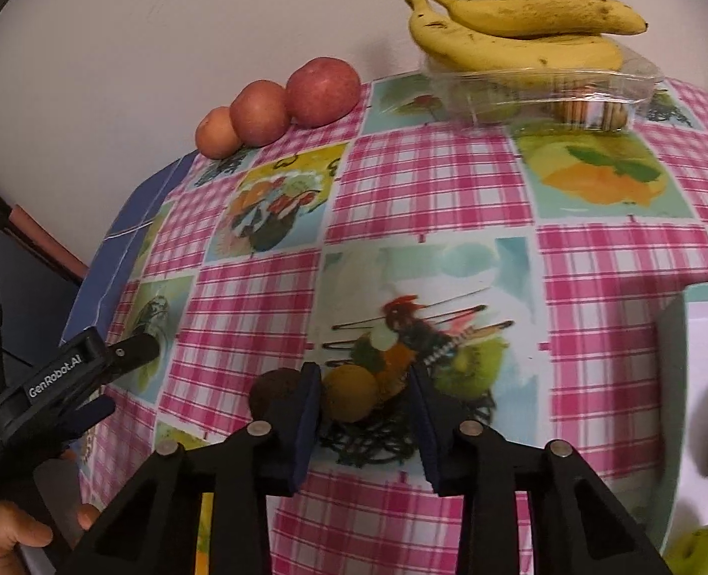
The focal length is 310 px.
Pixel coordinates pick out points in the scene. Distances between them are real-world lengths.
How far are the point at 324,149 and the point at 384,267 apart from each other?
5.65 inches

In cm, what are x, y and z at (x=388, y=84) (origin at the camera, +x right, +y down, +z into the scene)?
(3.6, -22.1, 27.9)

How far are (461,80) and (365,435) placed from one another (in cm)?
20.2

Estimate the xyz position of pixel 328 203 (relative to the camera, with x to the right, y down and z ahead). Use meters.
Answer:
(-0.017, -0.057, 0.201)

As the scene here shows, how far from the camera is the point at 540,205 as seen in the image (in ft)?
0.443

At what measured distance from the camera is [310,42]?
26.7 cm

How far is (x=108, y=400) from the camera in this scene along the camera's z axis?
0.184 m

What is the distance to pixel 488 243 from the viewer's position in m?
0.140

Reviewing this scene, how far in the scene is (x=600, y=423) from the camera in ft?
0.276

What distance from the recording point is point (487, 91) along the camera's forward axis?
0.150 m

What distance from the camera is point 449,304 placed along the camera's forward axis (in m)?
0.137

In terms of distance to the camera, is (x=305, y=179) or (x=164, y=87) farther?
(x=164, y=87)

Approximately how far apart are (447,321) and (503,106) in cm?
14.9

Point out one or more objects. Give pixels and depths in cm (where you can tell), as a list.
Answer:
- green apple (697, 561)
- clear plastic box (547, 95)
- dark brown avocado (272, 389): 12.2 cm

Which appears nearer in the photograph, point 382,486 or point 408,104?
point 382,486

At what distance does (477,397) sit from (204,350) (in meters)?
0.168

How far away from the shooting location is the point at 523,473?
0.061 metres

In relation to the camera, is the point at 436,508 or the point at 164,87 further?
the point at 164,87
